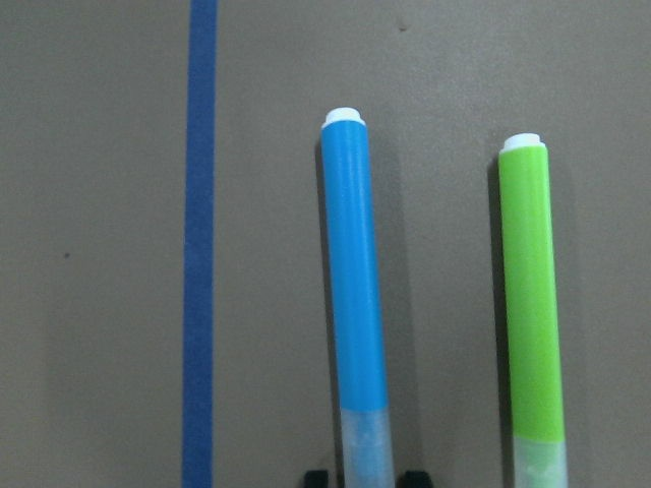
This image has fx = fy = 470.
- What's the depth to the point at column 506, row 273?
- 155 mm.
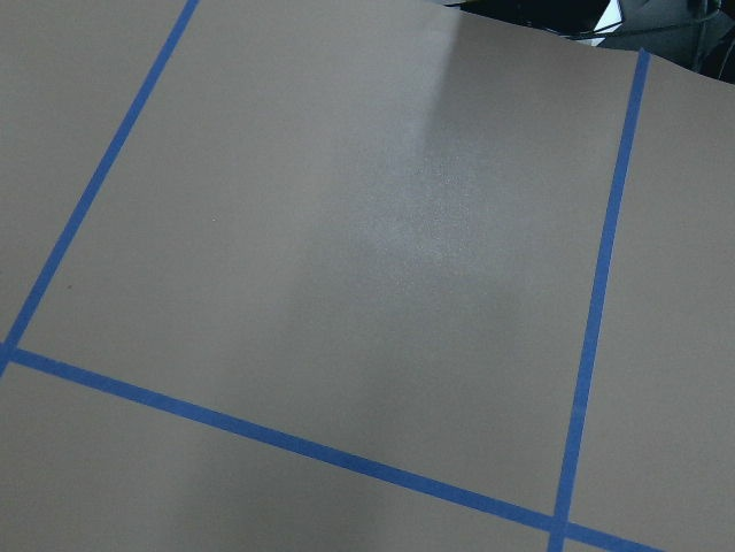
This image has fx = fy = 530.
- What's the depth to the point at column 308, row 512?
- 356 mm.
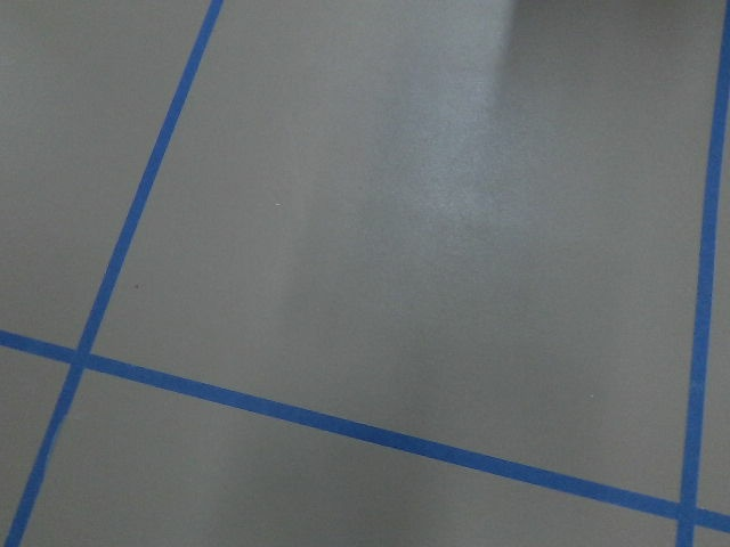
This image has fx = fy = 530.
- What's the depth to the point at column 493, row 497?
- 332 mm.
